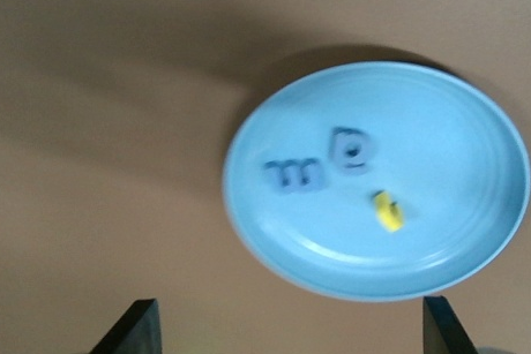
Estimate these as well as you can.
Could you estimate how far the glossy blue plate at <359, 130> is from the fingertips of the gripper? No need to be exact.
Roughly 6 in
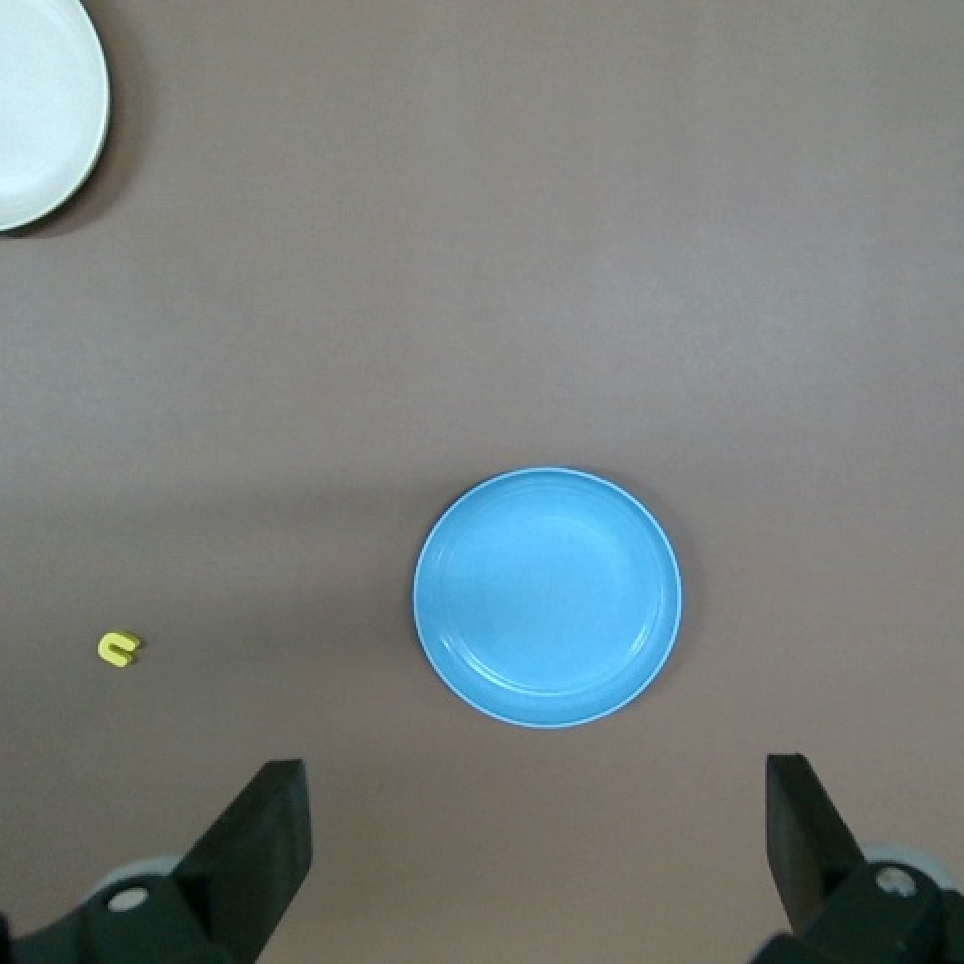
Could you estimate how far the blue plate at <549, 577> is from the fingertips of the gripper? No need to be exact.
Roughly 17 in
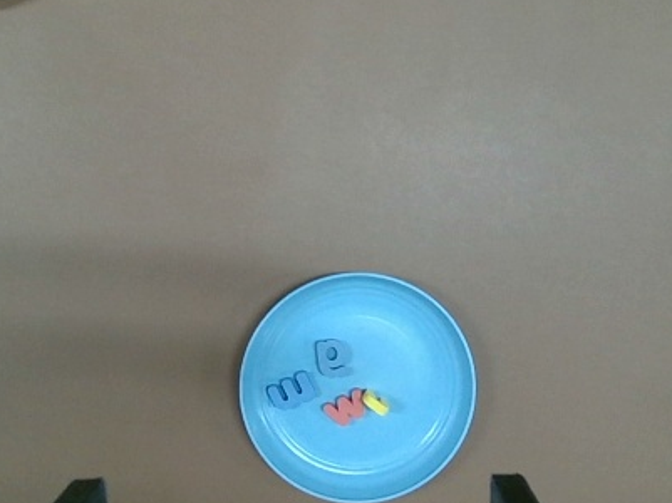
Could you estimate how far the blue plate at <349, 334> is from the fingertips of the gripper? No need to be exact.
Roughly 16 in
